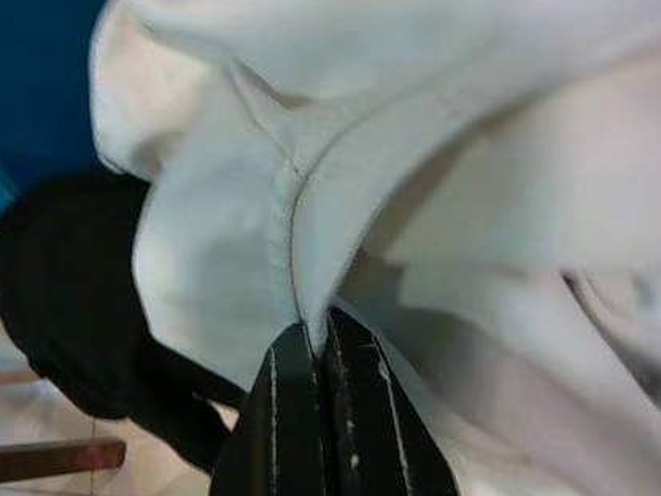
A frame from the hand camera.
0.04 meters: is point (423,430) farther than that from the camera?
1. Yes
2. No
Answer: 1
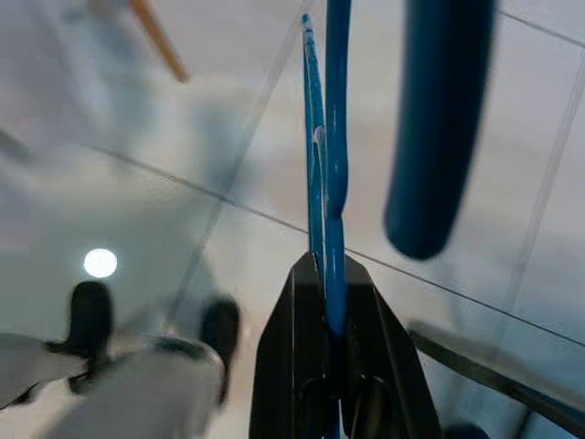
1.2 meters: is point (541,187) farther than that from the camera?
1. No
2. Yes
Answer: 1
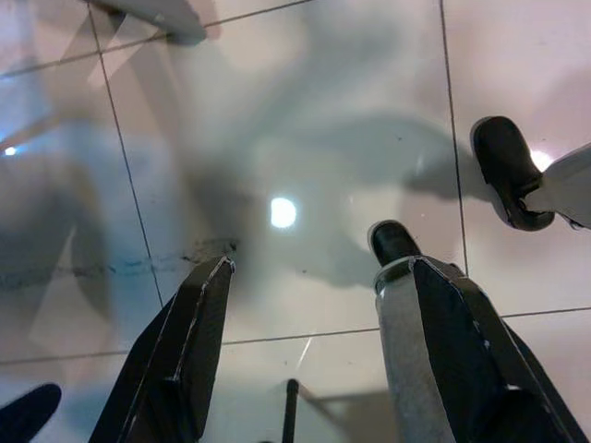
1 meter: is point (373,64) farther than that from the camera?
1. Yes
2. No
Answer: 2
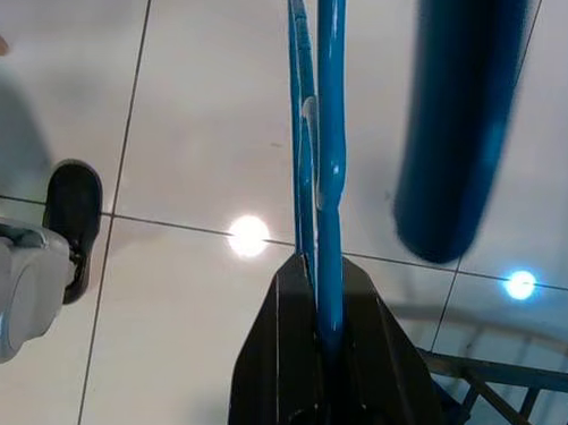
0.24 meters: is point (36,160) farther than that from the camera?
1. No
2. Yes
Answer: 2
